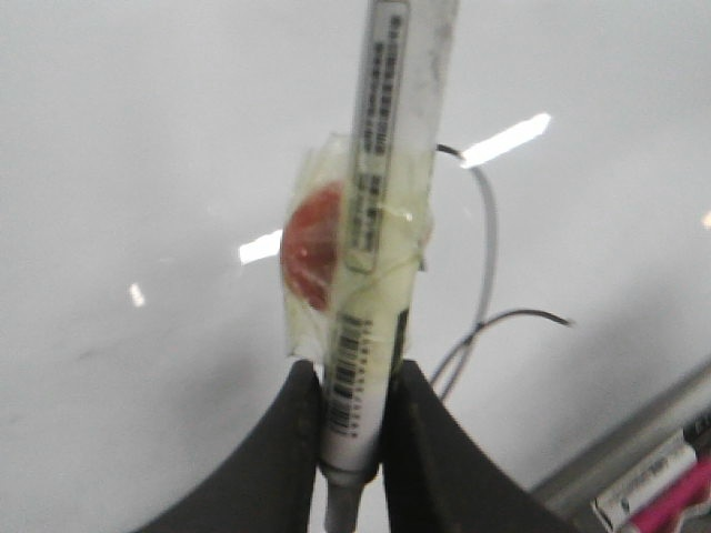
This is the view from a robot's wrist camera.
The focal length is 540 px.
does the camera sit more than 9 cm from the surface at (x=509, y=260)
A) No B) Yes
B) Yes
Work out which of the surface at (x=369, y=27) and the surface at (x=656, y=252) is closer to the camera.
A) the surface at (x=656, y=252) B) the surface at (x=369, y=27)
B) the surface at (x=369, y=27)
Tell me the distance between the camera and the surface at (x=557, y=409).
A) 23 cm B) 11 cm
A) 23 cm
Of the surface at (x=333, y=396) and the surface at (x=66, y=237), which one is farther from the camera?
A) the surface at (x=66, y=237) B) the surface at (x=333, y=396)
A) the surface at (x=66, y=237)
